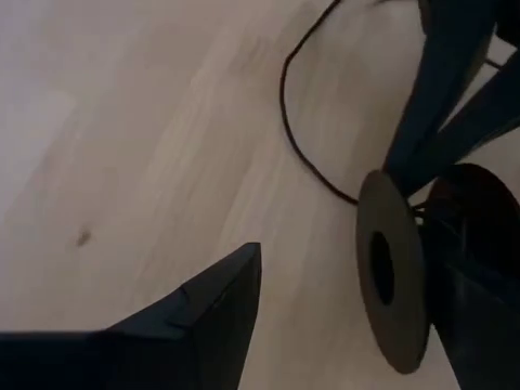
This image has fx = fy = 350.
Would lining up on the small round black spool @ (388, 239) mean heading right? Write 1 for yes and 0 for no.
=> 1
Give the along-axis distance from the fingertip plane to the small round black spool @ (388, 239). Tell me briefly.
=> 0.2in or so.
